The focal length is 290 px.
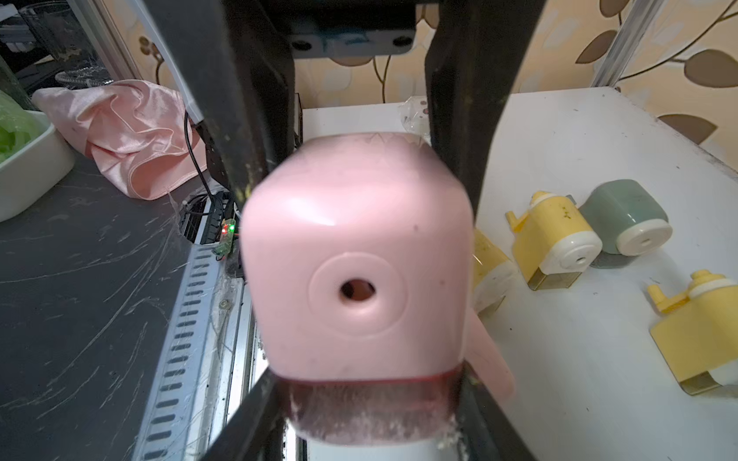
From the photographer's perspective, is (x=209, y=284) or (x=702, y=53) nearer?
(x=209, y=284)

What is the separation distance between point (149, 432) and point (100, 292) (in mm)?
163

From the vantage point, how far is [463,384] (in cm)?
9.1

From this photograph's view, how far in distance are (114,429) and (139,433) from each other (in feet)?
0.071

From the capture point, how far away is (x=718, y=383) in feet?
0.823

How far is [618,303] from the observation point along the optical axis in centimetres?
32.5

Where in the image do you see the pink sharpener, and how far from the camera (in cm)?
(355, 252), 6.2 cm

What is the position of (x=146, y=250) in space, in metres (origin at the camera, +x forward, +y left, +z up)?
(0.358, 0.269, -0.022)

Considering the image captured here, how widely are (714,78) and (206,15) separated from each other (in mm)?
786

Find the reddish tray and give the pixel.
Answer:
(369, 420)

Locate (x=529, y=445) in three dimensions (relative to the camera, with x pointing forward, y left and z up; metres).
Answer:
(0.249, -0.131, -0.163)

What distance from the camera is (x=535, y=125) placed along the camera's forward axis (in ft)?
1.784

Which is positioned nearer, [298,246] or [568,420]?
[298,246]

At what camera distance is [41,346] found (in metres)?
0.289

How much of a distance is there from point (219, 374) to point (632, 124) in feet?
2.505

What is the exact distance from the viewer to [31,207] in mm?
397

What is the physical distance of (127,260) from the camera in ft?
1.144

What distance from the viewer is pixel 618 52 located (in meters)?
0.616

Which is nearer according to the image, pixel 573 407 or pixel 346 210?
pixel 346 210
